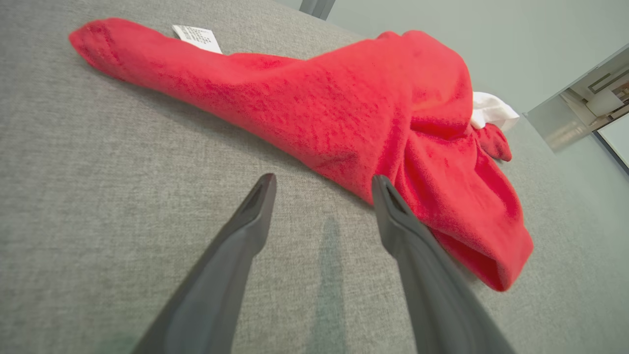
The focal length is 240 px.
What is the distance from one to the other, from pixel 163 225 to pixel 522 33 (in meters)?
0.98

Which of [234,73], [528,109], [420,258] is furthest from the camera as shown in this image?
[528,109]

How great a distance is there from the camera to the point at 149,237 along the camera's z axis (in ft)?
0.31

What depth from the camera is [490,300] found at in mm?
155

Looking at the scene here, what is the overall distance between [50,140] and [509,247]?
235mm

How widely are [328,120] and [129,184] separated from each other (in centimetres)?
9.4

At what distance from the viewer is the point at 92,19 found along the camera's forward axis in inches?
5.32

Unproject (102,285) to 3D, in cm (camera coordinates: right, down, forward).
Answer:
(-7.4, 4.0, 8.1)

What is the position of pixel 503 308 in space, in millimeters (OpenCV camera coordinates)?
(129, 94, 158)

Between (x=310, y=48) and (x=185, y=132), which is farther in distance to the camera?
(x=310, y=48)

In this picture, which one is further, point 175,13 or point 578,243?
point 578,243

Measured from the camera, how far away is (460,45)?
68.6 cm

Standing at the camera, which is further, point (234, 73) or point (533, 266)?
point (533, 266)

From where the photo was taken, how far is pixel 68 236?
83 millimetres

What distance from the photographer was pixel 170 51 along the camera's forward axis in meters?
0.12

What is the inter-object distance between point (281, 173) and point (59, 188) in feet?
0.30

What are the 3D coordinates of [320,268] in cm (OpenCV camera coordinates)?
(0.3, 4.7, 11.6)

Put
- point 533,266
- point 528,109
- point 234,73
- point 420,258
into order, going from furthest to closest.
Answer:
point 528,109, point 533,266, point 234,73, point 420,258

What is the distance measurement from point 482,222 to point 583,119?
4.19 m

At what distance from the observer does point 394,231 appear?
0.08m

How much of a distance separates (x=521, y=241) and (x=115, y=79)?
25.3cm

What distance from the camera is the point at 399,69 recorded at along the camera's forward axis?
134 mm

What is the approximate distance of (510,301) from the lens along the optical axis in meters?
0.17
